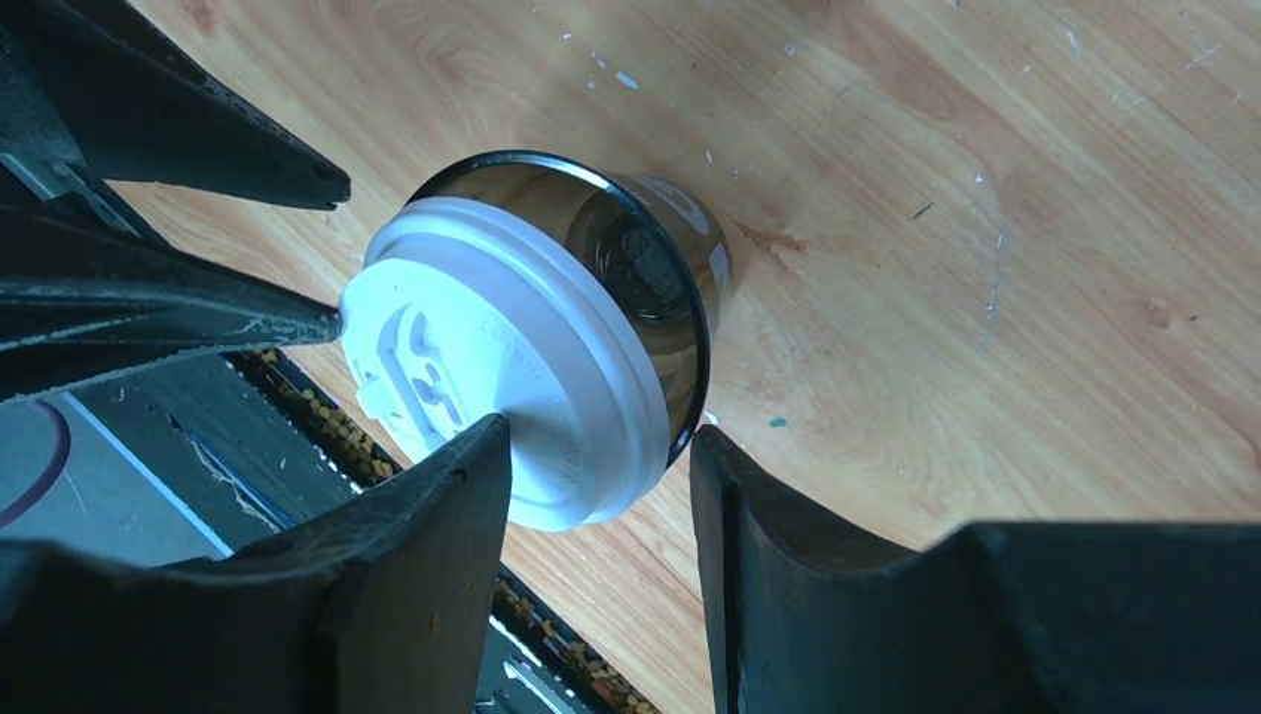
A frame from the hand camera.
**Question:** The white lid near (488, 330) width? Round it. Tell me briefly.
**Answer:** Around 0.08 meters, I'd say.

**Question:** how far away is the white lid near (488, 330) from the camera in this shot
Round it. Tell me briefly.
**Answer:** Its depth is about 0.13 meters.

